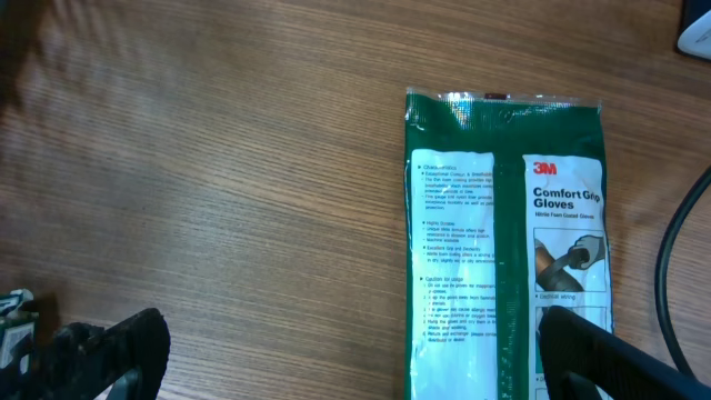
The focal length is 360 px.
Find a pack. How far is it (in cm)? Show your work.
Position in the image: (507, 172)
Edge pixels: (408, 244), (607, 243)
Size in the image = sqrt((607 - 408)^2 + (244 - 243)^2) = 199 px
Real size: about 12.8 cm
Depth = focal length * real size / size in the image = 360 * 12.8 / 199 = 23.2 cm
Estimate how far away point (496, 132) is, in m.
0.239
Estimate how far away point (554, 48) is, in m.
0.255
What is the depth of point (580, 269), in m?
0.224
